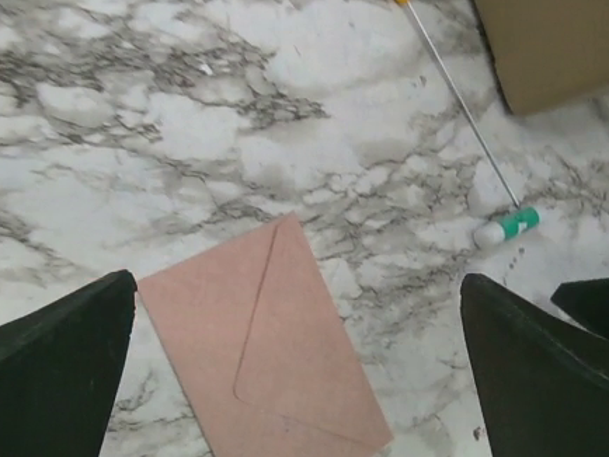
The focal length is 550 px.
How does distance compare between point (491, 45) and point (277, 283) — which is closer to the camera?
point (277, 283)

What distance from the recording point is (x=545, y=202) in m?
0.492

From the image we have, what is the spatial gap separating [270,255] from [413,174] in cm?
14.0

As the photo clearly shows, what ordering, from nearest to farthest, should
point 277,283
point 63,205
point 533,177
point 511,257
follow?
point 63,205
point 277,283
point 511,257
point 533,177

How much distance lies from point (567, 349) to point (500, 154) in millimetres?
413

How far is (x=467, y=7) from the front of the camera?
48.8 cm

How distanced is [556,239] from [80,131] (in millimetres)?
403

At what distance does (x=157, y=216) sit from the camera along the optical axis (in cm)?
31.7

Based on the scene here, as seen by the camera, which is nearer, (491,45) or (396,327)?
(396,327)

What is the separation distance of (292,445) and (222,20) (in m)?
0.273

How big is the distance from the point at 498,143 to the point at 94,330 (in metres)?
0.424

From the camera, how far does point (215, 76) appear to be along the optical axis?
351mm

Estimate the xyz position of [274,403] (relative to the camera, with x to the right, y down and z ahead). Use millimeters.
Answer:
(-18, 103, 329)

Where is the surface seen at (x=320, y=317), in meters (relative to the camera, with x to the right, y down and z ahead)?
(0.011, 0.057, 0.356)

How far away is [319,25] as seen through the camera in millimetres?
400

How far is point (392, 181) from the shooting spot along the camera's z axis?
1.335 feet

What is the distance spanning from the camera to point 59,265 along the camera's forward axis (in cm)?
28.7

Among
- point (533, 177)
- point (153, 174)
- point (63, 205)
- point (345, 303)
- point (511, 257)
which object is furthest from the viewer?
point (533, 177)

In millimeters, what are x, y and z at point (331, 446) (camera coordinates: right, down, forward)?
(17, 135, 343)

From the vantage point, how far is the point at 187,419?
0.305 m

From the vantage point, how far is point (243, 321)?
1.081 ft

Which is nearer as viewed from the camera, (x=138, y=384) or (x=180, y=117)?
(x=138, y=384)

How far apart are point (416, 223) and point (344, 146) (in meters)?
0.081
